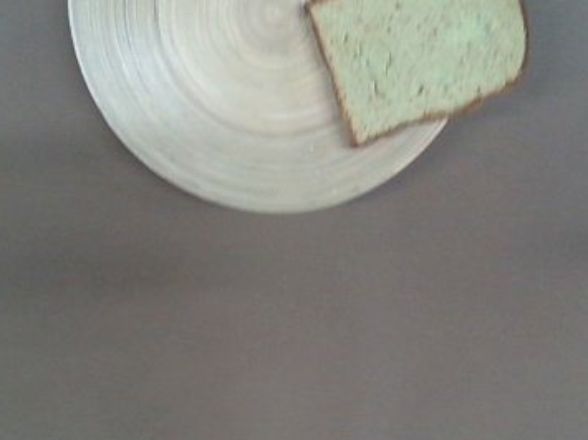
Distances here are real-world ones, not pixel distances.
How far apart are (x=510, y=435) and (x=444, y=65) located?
37.0 centimetres

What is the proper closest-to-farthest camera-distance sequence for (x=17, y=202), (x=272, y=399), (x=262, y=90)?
1. (x=262, y=90)
2. (x=17, y=202)
3. (x=272, y=399)

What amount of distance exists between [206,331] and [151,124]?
197 millimetres

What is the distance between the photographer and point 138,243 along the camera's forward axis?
1.837 feet

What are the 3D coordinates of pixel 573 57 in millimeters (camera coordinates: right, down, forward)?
(220, -129, 512)

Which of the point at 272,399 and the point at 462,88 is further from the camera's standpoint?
the point at 272,399

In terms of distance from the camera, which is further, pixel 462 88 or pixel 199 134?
pixel 199 134

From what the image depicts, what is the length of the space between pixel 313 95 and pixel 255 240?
0.445 feet

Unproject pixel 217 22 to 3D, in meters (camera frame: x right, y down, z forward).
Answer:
(-0.059, -0.153, 0.498)

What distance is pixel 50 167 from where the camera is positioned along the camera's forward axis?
53.9cm

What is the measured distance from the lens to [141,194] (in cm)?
54.7

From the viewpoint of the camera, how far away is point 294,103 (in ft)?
1.686

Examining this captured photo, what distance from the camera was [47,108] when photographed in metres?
0.524

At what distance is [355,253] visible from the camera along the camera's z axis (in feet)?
1.847

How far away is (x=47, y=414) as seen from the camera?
2.004 feet

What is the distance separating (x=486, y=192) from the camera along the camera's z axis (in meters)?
0.546

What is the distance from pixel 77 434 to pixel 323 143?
0.374 meters

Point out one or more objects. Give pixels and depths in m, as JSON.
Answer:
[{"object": "plate", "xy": [207, 27], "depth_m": 0.499}, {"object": "bread", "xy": [423, 43], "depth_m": 0.460}]
